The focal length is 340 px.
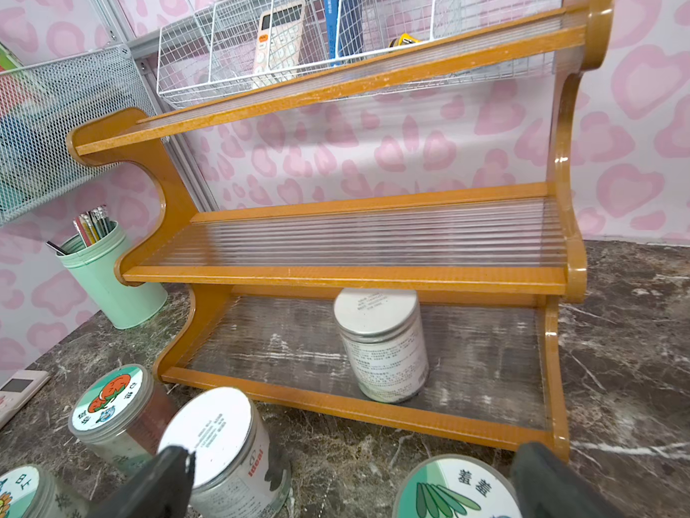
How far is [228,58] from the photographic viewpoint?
66.3 cm

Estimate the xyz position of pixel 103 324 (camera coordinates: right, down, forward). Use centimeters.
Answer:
(-48.0, 12.3, 66.9)

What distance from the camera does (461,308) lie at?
0.450 metres

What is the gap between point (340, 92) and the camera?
249 mm

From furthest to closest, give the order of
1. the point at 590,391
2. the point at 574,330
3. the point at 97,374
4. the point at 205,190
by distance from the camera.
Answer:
the point at 205,190 > the point at 97,374 > the point at 574,330 > the point at 590,391

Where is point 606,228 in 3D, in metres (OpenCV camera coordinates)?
(0.399, -0.043, 0.512)

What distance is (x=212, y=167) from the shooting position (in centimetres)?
86.2

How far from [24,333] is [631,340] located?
0.981 meters

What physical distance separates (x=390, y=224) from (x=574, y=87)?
0.186m

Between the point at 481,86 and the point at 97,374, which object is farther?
the point at 97,374

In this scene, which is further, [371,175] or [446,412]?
[371,175]

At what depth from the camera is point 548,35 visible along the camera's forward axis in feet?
0.635

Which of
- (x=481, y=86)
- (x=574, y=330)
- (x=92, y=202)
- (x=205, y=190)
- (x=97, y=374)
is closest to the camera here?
(x=574, y=330)

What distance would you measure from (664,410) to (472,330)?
7.23 inches

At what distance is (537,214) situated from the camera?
0.308 metres

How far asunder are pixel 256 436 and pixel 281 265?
15.5 cm

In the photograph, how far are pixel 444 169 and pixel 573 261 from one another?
388 millimetres

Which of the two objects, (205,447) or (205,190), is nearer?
(205,447)

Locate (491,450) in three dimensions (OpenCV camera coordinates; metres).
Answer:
(0.139, 0.169, 0.310)

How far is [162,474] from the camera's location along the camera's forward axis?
0.083 meters

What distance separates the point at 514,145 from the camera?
519 mm

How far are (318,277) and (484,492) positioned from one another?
7.85 inches

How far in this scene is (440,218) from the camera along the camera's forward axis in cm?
34.7
